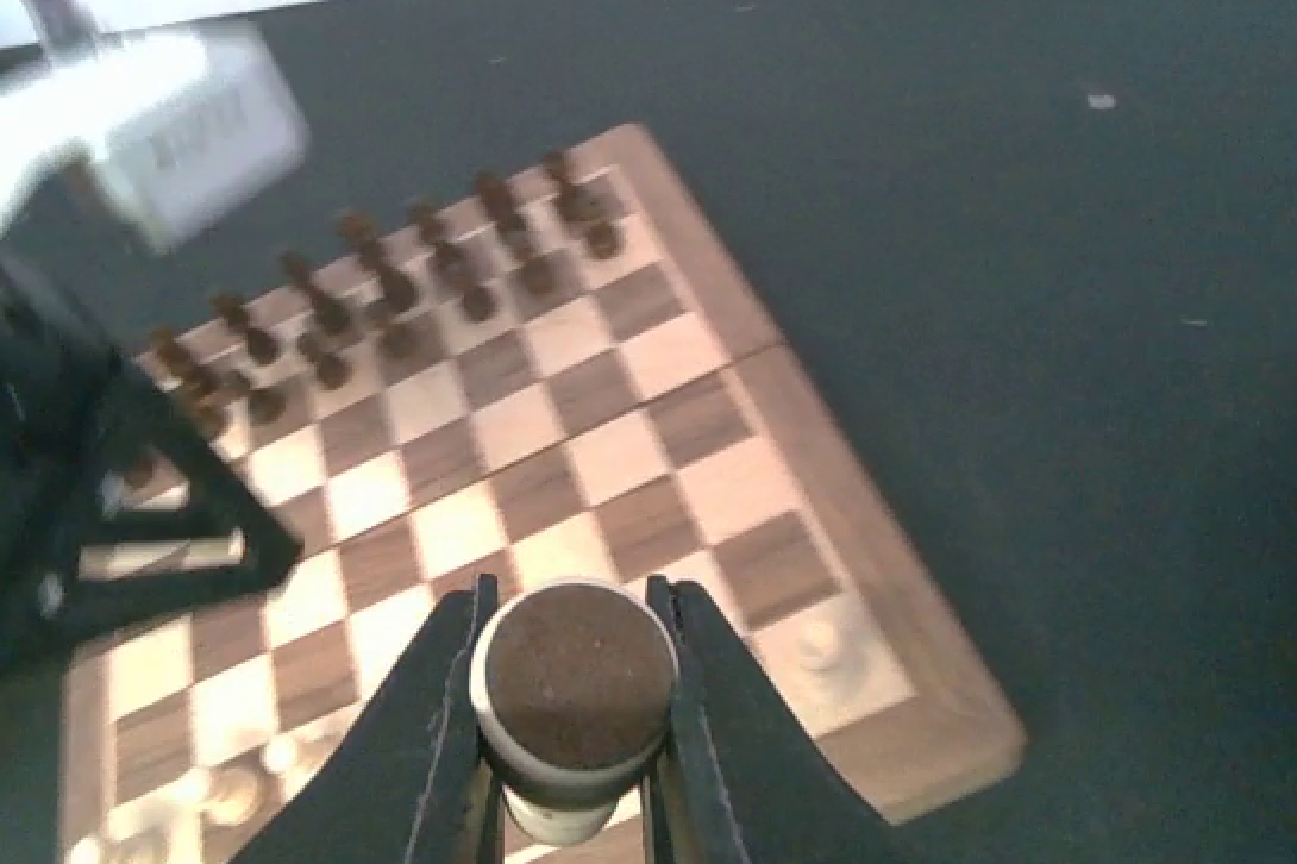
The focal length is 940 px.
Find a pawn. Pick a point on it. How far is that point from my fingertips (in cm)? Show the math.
Where the fingertips would meet: at (569, 634), depth ≈ 9.6 cm
Pawn: at (331, 367), depth ≈ 37.9 cm
Ahead = object depth - fingertip depth = 37.9 - 9.6 = 28.3 cm
Right of the fingertips ≈ -8.8 cm
Down from the fingertips ≈ -1.0 cm
Distance = sqrt(ahead^2 + right^2 + down^2) = sqrt(28.3^2 + (-8.8)^2 + (-1.0)^2) = 29.7 cm
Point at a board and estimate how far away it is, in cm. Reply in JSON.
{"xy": [629, 427], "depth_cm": 32.8}
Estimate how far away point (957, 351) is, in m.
0.33
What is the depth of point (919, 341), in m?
0.34
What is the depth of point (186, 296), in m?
0.49
